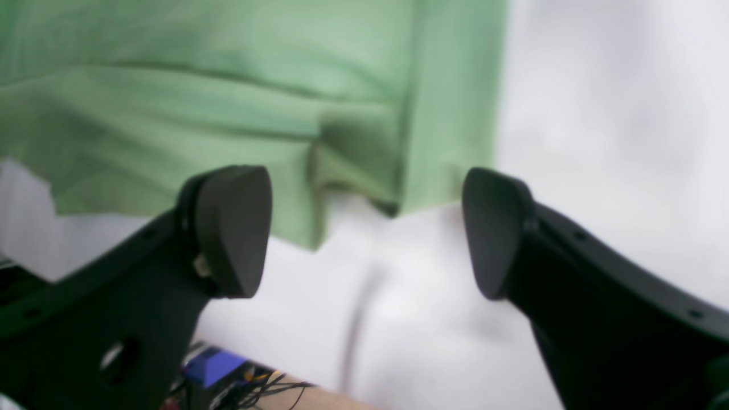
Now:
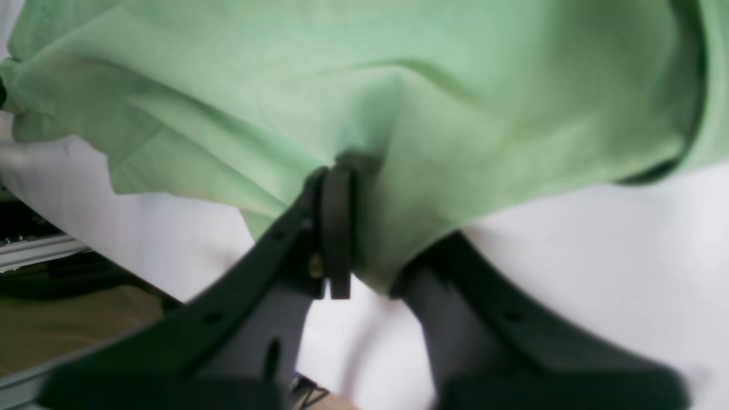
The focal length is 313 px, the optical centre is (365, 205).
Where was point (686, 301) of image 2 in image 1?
[435, 279]
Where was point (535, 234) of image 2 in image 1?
[366, 246]
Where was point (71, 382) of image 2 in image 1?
on the gripper
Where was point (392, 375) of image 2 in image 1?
[286, 347]
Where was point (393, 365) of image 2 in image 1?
[287, 340]
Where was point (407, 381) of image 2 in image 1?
[296, 350]
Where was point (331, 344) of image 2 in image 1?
[242, 331]
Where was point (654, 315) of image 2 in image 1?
[422, 288]
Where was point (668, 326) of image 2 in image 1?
[429, 293]
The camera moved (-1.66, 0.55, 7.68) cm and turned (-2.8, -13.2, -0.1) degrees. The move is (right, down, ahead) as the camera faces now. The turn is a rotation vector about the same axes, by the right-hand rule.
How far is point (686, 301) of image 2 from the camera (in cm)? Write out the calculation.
Same point in image 1: (435, 279)
Lens distortion: small
Corrected for the turn = (435, 279) rotated by (2.8, 13.2, 0.1) degrees = (515, 269)
Shift in x = 515 - 686 = -171 px
Pixels from centre = 515 - 365 = 150 px
Depth = (focal length * move right - pixels from centre * move ahead) / shift = (313 * (-1.66) - 150 * 7.68) / (-171) = (-519.58 - 1152) / (-171) = -1671.58 / (-171) = 9.8 cm
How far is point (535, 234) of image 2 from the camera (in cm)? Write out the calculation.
Same point in image 1: (366, 246)
Lens distortion: small
Corrected for the turn = (366, 246) rotated by (2.8, 13.2, 0.1) degrees = (439, 231)
Shift in x = 439 - 535 = -96 px
Pixels from centre = 439 - 365 = 74 px
Depth = (focal length * move right - pixels from centre * move ahead) / shift = (313 * (-1.66) - 74 * 7.68) / (-96) = (-519.58 - 568.32) / (-96) = -1087.9 / (-96) = 11.3 cm
